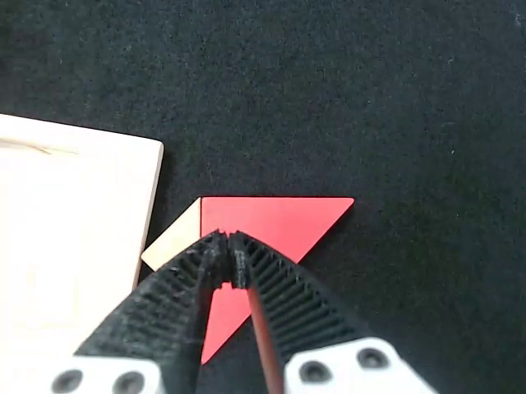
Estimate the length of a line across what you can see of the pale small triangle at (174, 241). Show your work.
Real span ≈ 3.0 cm
Edge pixels: (150, 266), (200, 216)
Apparent span = √((200 − 150)² + (266 − 216)²) = 71 px
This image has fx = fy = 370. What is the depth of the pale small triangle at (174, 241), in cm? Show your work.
Distance = focal length × real span ÷ apparent span = 370 × 3.0 ÷ 71 = 15.6 cm
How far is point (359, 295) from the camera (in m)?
0.168
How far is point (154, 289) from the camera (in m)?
0.098
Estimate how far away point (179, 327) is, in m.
0.087
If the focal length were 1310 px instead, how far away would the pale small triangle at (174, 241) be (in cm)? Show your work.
Distance = focal length × real span ÷ apparent span = 1310 × 3.0 ÷ 71 = 55.4 cm
